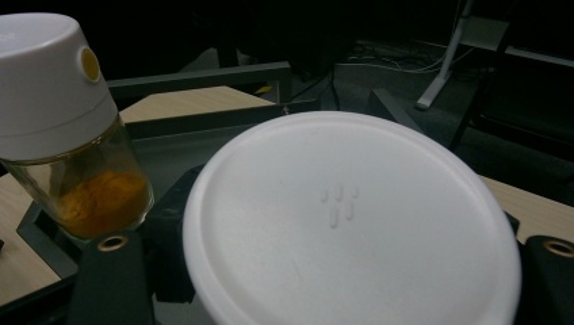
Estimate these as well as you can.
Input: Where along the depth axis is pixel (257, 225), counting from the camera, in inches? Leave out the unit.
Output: 2.7
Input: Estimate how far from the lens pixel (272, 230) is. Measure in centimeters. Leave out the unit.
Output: 6.7
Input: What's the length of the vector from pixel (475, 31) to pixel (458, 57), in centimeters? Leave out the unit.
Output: 28.1
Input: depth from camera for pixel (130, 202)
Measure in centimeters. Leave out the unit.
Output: 18.3
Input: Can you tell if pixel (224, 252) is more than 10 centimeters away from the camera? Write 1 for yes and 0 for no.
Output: 0
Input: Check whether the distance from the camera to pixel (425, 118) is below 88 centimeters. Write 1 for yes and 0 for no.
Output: 0
